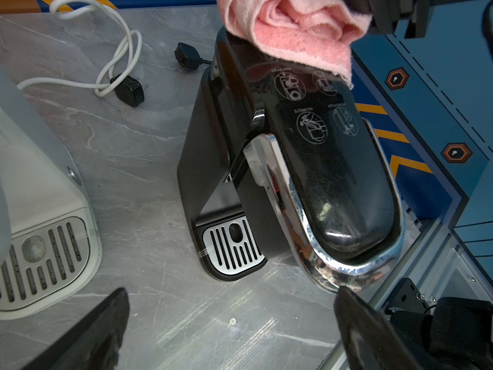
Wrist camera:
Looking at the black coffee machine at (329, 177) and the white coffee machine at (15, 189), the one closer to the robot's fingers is the black coffee machine.
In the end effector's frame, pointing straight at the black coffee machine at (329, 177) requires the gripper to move up.
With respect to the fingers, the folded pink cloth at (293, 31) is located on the right.
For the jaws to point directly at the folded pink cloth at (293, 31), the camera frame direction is up.
